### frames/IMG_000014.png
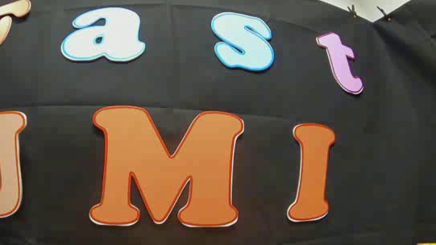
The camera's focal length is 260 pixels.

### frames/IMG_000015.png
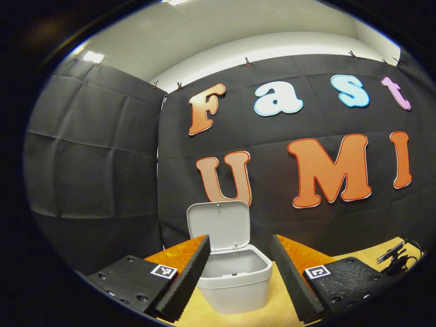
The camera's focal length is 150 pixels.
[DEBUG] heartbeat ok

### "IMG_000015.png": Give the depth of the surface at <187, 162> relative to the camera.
862 mm.

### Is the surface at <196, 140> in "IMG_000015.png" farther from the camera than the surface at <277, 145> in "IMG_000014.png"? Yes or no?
Yes.

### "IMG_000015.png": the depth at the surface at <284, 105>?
617 mm.

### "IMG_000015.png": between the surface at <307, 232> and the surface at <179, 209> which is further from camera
The surface at <179, 209>.

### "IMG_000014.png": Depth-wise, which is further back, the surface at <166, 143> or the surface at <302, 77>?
The surface at <302, 77>.

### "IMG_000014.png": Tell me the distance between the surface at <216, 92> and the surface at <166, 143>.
206 mm.

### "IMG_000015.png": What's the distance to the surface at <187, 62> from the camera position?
1190 mm.

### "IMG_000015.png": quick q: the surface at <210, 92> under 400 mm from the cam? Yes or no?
No.

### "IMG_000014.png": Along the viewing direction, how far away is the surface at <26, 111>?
553 mm.

